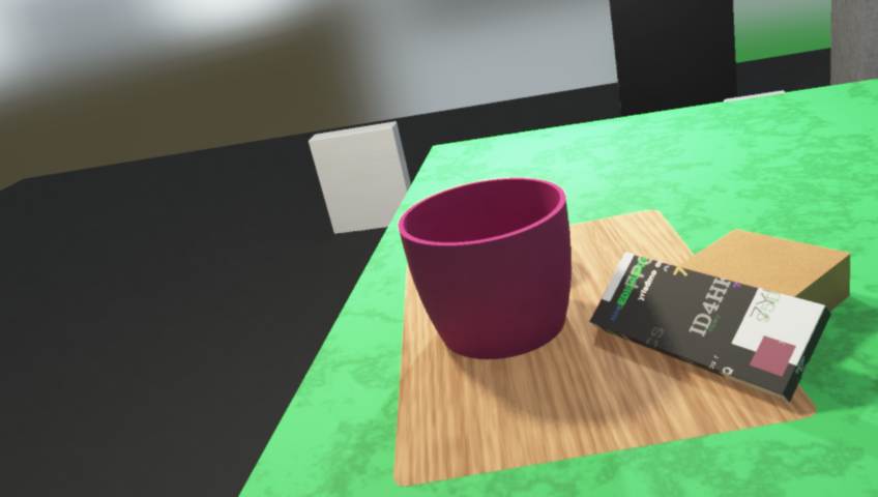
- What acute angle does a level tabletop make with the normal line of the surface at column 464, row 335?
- 13°
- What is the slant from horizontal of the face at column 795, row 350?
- 39°
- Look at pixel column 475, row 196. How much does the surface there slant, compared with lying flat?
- 89°
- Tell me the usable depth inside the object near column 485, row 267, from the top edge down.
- 11cm
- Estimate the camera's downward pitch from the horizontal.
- 23°
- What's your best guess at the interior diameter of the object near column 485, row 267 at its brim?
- 14cm
